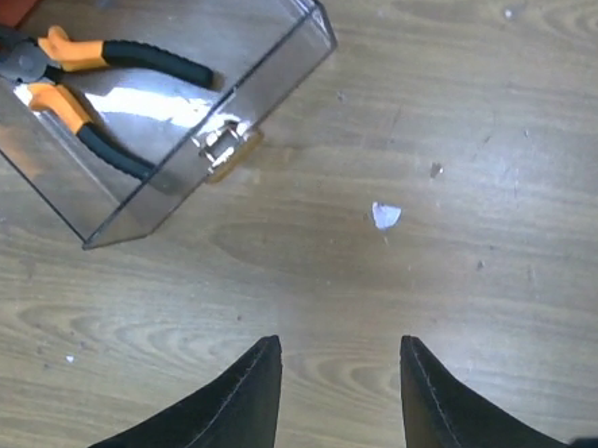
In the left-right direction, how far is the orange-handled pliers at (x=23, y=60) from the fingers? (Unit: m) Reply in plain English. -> The lateral move that lines the hand up with the orange-handled pliers at (x=23, y=60) is 0.179 m to the left.
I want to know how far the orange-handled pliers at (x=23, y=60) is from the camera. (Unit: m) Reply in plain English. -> The camera is separated from the orange-handled pliers at (x=23, y=60) by 0.289 m.
